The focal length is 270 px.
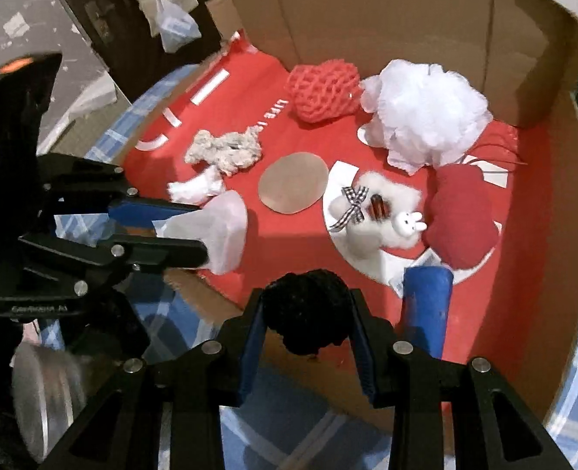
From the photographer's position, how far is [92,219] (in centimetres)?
30.3

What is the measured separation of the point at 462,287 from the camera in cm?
13.8

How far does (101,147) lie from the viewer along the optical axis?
0.410 metres

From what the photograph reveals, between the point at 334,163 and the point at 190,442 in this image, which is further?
the point at 334,163

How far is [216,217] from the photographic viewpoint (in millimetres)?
152

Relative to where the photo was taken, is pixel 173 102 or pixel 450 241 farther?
pixel 173 102

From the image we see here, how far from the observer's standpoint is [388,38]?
0.186 meters

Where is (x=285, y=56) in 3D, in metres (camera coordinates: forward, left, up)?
(0.277, 0.008, 0.219)

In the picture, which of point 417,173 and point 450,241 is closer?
point 450,241

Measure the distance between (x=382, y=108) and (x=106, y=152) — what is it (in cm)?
46.0

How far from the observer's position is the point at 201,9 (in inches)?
40.86

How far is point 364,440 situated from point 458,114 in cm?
20.9

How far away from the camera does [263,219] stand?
204 mm

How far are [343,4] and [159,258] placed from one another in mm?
257

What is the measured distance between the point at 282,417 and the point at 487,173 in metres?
0.228

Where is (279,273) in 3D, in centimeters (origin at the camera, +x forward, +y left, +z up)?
(18.0, 0.6, -2.6)

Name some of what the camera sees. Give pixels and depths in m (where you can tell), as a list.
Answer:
- blue roll (426, 307): 0.126 m
- black yarn ball (307, 312): 0.102 m
- metal-lidded jar (43, 394)
- red pouch (461, 216): 0.131 m

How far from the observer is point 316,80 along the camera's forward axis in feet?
0.626
